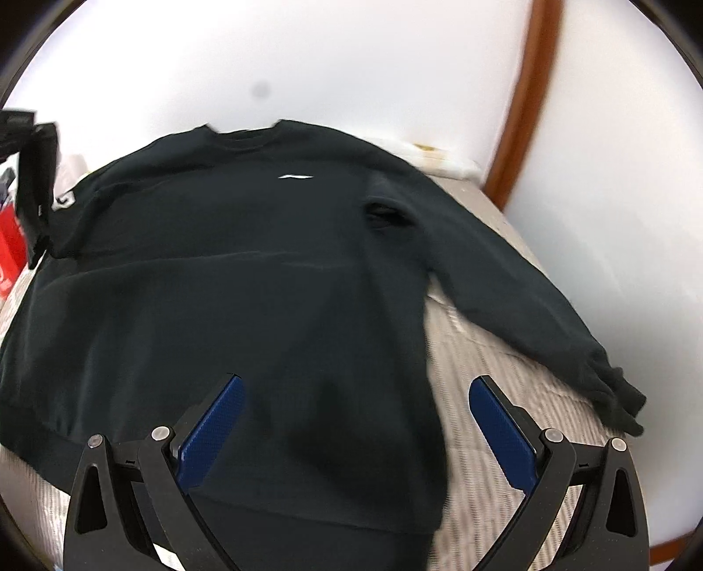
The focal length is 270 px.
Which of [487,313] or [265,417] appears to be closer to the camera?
[265,417]

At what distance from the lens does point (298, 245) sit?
243 mm

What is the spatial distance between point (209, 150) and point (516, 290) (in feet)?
1.573

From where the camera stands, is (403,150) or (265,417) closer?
(265,417)

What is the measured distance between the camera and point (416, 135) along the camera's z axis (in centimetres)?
47.5

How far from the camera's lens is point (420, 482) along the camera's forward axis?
0.131 meters

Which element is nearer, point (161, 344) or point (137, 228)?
point (161, 344)

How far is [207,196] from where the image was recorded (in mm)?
282

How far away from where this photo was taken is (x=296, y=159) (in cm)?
36.8

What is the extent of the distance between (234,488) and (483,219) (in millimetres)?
424

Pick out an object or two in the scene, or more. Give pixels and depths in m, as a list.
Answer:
- beige striped bed cover (495, 352): 0.206 m
- black sweatshirt (246, 272): 0.208 m

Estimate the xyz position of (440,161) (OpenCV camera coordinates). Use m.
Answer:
(0.160, -0.266, 0.460)

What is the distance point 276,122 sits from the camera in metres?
0.421

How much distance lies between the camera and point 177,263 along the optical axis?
0.659 ft

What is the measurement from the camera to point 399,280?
22.9 centimetres

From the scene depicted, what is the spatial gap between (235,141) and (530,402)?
52.4 centimetres

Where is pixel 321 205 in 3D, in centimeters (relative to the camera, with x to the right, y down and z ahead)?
(-4.1, -10.6, 29.3)

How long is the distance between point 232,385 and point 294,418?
0.200ft
